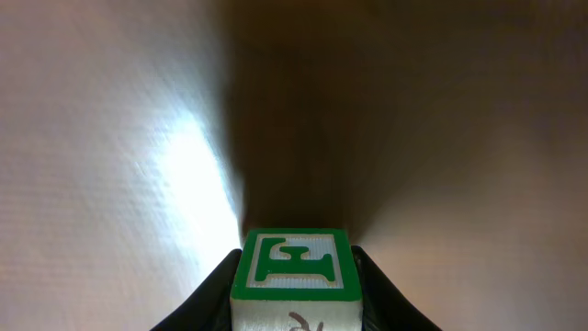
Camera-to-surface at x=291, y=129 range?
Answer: 8.1 centimeters
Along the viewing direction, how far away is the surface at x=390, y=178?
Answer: 8.9 centimeters
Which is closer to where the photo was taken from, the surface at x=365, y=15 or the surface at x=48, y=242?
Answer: the surface at x=365, y=15
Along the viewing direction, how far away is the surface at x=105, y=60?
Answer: 7.2 centimeters
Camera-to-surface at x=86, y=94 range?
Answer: 7.6 centimeters
